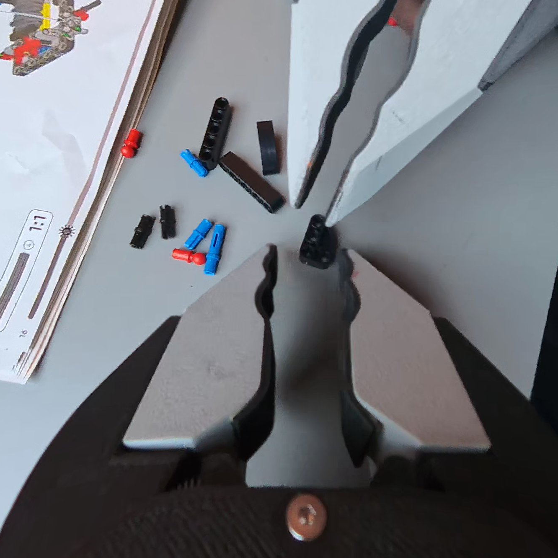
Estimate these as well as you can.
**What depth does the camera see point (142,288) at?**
159 mm

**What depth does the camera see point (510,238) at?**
163 mm

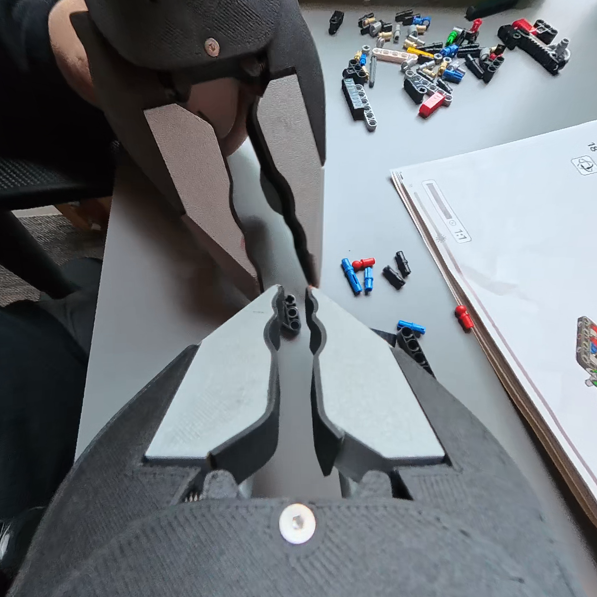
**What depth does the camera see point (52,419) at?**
187 mm

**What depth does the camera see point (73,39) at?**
159 mm

